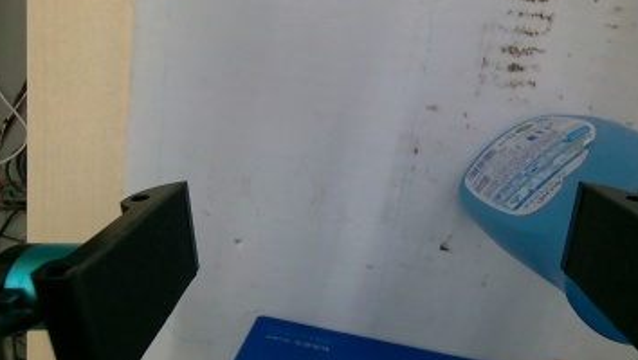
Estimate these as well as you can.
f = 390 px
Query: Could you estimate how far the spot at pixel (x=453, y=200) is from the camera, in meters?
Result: 0.279
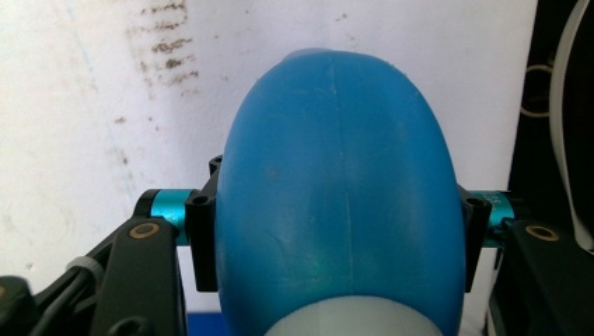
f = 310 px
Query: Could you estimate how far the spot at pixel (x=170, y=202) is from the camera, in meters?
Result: 0.090
